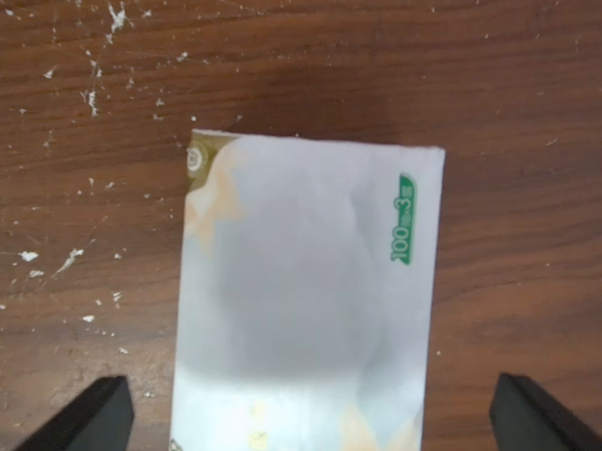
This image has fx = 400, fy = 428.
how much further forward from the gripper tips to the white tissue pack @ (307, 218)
5.4 centimetres
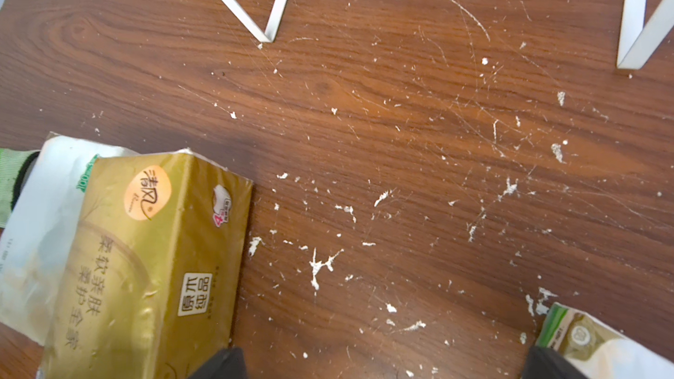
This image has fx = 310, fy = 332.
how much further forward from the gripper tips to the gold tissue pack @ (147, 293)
7.4 centimetres
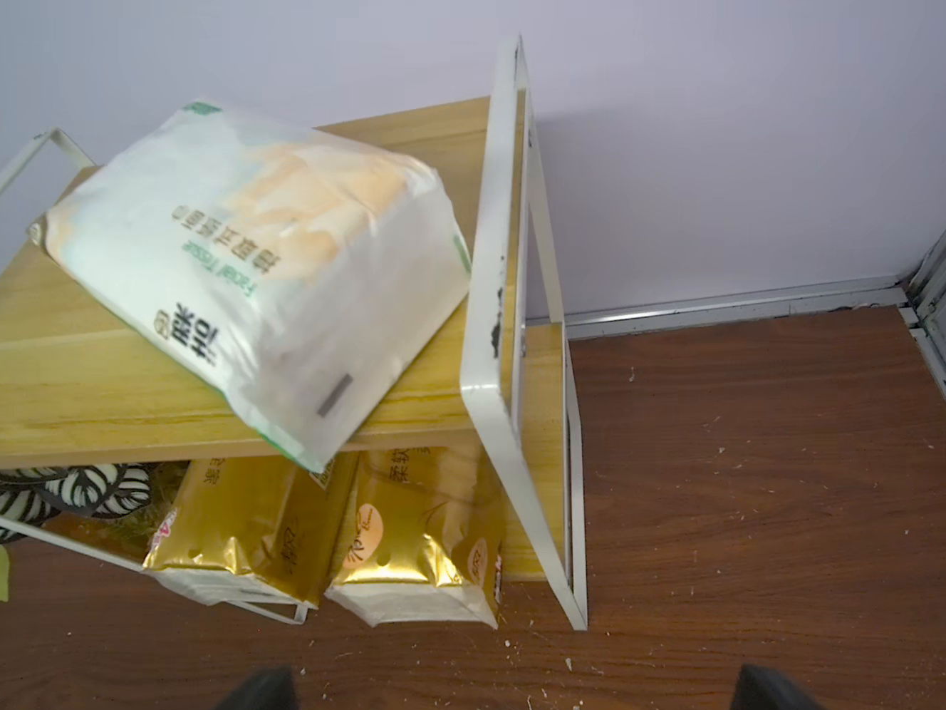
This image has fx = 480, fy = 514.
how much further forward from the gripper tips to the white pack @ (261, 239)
6.8 centimetres
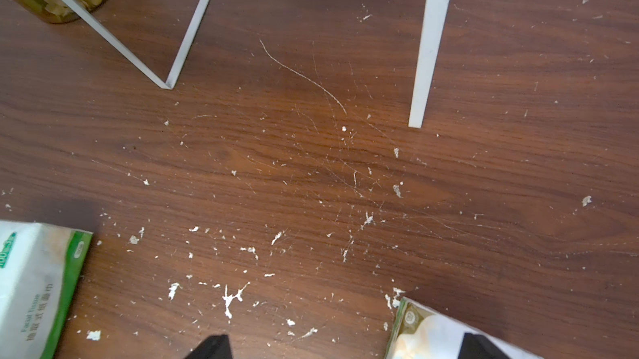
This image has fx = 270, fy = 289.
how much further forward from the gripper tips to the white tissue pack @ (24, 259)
11.7 centimetres
